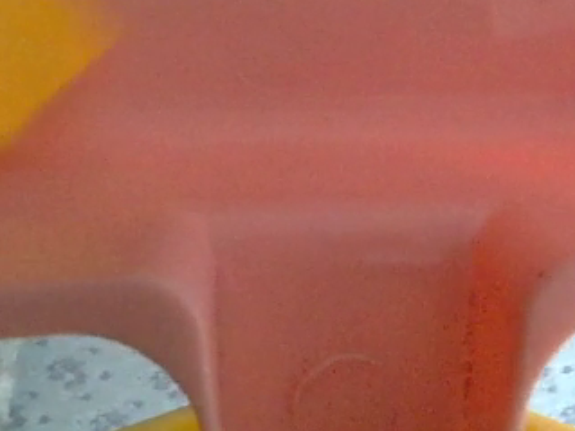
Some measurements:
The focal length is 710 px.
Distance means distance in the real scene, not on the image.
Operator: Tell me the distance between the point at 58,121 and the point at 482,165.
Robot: 4.5 centimeters.
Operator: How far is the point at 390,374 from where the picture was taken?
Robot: 6.4 centimeters.
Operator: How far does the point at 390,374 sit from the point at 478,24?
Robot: 4.0 centimeters.
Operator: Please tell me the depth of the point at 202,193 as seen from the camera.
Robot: 6.6 centimeters.
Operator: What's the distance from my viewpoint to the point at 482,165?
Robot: 7.1 centimeters.
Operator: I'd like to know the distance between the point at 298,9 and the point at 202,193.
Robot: 2.5 centimeters.
